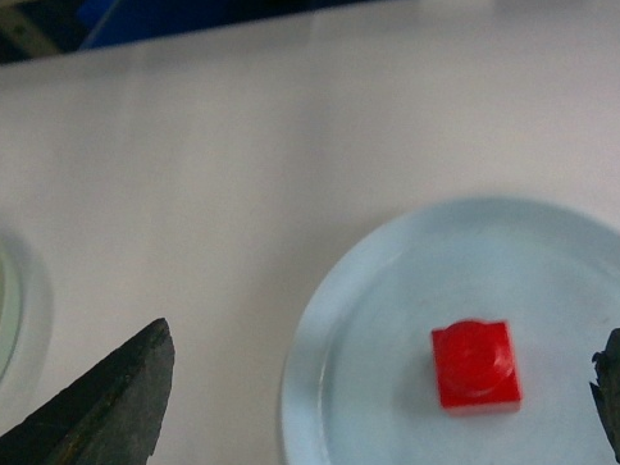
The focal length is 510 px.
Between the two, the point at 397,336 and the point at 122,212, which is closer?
the point at 397,336

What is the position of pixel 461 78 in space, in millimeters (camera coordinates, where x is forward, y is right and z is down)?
(298, 91, -92)

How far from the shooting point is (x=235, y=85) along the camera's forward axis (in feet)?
1.17

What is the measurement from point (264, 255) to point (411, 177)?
0.09 meters

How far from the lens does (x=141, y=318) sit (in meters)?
0.30

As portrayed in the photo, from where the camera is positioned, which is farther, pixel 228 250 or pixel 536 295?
pixel 228 250

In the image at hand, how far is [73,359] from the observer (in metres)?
0.30

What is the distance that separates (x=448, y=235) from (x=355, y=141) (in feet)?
0.28

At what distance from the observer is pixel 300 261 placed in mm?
281

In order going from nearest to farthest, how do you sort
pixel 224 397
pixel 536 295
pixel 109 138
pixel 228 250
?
pixel 536 295, pixel 224 397, pixel 228 250, pixel 109 138

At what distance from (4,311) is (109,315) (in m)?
0.07

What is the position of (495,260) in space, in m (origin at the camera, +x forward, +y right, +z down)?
(0.243, 0.090, 0.014)

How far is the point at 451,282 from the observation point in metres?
0.25

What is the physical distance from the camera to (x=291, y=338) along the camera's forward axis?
0.865 feet

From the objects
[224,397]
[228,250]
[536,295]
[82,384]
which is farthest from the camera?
[228,250]

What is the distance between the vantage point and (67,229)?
351mm

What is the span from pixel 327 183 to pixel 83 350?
0.565 feet

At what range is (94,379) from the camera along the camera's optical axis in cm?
8.4

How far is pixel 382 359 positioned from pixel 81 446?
0.610ft

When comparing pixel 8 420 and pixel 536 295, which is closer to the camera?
pixel 536 295

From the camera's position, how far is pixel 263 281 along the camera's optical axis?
28.4 cm

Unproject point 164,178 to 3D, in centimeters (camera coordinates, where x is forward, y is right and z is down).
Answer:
(34.2, -9.5, -3.6)

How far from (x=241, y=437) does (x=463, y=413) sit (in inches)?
4.21
